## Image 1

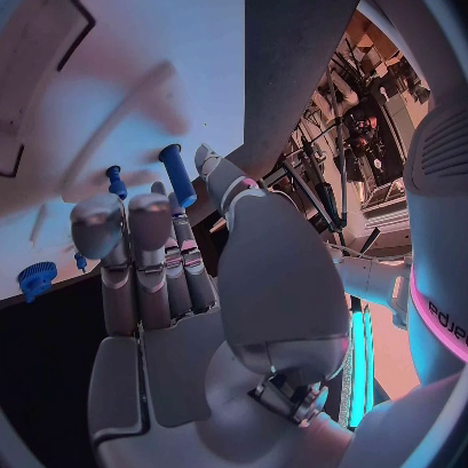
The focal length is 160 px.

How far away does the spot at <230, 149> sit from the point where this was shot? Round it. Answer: Roughly 0.22 meters
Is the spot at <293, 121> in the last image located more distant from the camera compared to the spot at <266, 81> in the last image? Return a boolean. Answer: True
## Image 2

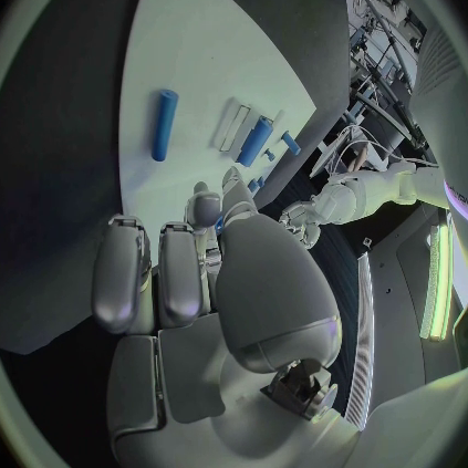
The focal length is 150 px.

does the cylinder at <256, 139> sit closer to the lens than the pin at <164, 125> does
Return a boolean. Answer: False
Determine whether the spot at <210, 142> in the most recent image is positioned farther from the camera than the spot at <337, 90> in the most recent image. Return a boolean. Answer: False
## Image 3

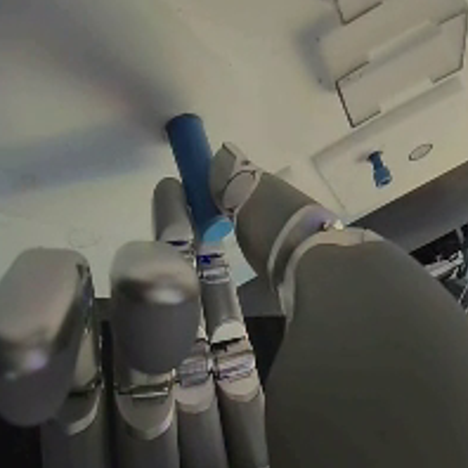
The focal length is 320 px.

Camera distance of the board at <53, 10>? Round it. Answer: Roughly 0.09 meters
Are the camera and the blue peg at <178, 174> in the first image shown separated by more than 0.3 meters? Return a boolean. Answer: False
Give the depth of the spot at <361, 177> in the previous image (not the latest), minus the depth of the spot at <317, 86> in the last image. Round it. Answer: 0.16 meters
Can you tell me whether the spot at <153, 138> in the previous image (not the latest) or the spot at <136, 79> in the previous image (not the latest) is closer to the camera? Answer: The spot at <136, 79> in the previous image (not the latest)
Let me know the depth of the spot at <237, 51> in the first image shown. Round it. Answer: Roughly 0.08 meters
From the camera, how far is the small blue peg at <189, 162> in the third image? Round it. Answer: Roughly 0.13 meters
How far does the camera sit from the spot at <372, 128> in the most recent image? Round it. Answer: Roughly 0.19 meters
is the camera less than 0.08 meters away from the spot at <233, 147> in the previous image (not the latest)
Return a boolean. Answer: False
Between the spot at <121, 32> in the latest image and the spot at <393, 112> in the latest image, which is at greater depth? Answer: The spot at <393, 112> in the latest image
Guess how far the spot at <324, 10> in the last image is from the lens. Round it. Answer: Roughly 0.12 meters
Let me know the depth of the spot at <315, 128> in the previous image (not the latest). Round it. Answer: Roughly 0.41 meters
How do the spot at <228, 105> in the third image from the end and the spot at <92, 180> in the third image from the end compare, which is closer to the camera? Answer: The spot at <92, 180> in the third image from the end
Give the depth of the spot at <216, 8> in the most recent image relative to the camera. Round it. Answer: Roughly 0.11 meters
